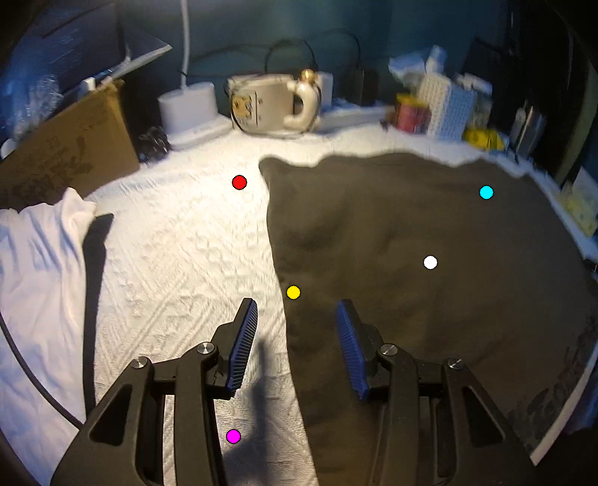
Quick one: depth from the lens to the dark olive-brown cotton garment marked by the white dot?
13.8 cm

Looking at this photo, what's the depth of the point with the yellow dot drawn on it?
13.9 cm

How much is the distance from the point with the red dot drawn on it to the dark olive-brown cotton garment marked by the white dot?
18.4 cm

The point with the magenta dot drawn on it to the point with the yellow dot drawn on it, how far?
9.6 cm

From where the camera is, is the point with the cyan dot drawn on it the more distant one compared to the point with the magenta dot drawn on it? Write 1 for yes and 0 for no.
1

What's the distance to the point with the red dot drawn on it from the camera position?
21.4 cm

